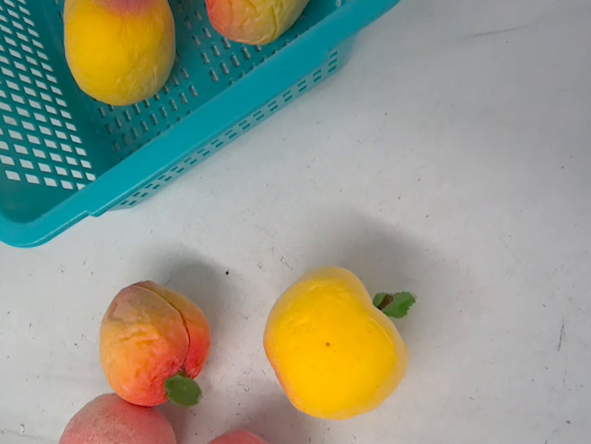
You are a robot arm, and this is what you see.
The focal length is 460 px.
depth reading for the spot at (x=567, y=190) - 291 millimetres.
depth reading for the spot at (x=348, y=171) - 316 millimetres.
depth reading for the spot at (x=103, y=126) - 353 millimetres.
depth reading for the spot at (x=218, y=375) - 307 millimetres.
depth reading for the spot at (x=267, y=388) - 300 millimetres.
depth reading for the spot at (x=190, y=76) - 346 millimetres.
